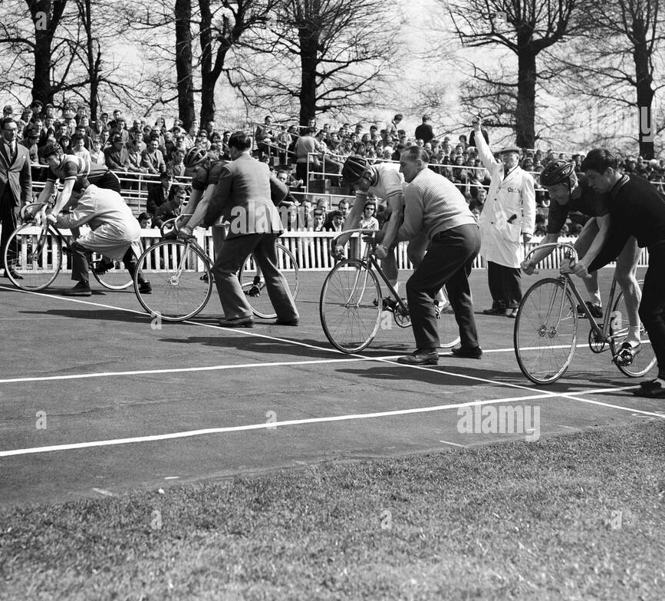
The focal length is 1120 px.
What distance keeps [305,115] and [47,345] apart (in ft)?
99.3

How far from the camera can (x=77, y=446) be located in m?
6.46

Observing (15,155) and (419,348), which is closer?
(419,348)

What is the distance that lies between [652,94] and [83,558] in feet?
149

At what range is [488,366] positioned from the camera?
36.2 feet

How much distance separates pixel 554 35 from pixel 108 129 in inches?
940

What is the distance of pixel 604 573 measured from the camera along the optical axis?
14.7 ft

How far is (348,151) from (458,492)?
24.8 metres

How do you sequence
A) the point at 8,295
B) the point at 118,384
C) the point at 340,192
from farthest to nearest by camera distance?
the point at 340,192 > the point at 8,295 > the point at 118,384

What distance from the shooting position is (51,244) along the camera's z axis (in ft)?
61.1

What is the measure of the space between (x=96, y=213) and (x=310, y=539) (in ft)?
33.8

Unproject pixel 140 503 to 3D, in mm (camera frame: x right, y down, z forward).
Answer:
(-888, 938, 5191)

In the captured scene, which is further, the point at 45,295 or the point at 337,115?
the point at 337,115

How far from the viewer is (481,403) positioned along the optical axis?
29.0ft

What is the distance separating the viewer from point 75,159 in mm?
15160

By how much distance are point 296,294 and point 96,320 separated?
3.64 metres

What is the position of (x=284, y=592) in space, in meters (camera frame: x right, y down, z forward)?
(-0.17, 1.04, 4.05)

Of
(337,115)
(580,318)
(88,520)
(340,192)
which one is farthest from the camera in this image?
(337,115)

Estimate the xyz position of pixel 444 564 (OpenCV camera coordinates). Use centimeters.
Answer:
(44, 104, 450)

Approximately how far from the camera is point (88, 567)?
4171 millimetres

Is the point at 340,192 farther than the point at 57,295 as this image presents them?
Yes

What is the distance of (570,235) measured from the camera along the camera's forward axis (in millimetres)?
31999

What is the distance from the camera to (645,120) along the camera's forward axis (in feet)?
152
